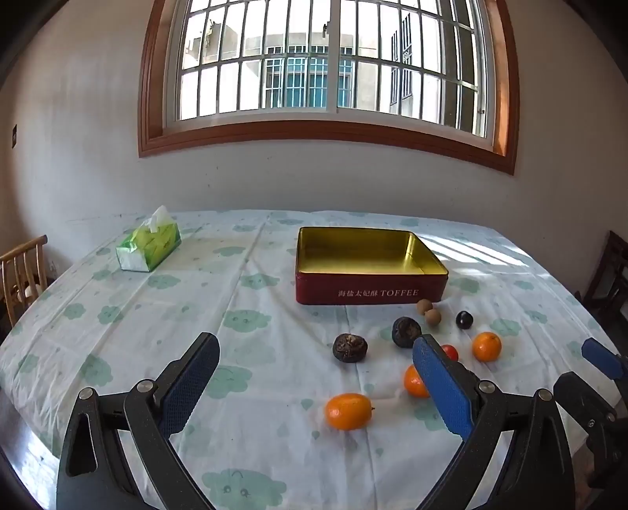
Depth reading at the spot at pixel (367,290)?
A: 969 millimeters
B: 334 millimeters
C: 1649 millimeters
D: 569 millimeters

B: 334 millimeters

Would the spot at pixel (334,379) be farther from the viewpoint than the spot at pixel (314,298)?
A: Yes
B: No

B: No

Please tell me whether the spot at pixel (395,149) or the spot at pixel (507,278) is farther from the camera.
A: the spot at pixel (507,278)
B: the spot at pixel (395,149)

B: the spot at pixel (395,149)

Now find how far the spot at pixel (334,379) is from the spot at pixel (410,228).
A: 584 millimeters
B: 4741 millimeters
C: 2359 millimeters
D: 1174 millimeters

A: 584 millimeters

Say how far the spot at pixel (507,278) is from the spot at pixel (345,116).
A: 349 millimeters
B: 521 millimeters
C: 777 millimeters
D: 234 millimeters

C: 777 millimeters

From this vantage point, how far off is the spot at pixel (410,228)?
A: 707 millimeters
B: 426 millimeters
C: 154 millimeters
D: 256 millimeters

A: 707 millimeters

